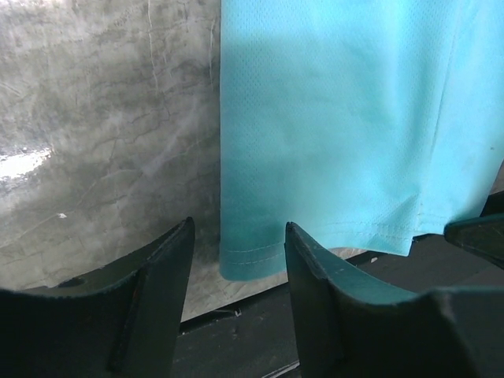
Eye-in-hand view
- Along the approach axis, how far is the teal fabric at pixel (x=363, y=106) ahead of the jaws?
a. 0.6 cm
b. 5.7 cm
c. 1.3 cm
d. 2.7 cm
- b
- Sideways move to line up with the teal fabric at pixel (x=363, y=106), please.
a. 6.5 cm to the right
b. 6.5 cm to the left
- a
